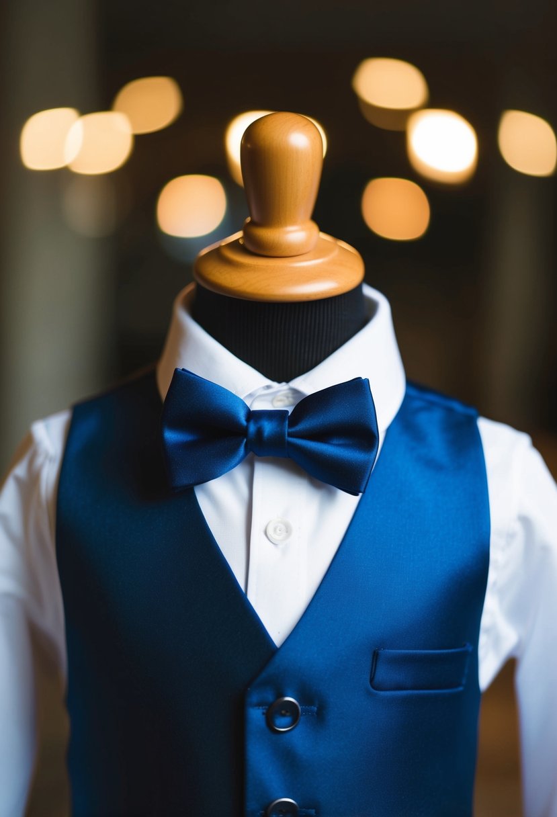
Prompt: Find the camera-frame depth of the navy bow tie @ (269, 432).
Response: About 22.5 inches

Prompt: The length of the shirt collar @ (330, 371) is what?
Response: About 4.4 inches

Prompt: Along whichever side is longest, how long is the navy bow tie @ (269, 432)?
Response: About 3.8 inches

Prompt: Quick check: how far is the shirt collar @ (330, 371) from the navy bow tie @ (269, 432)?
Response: About 1.8 inches

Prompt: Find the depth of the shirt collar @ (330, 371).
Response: About 23.5 inches

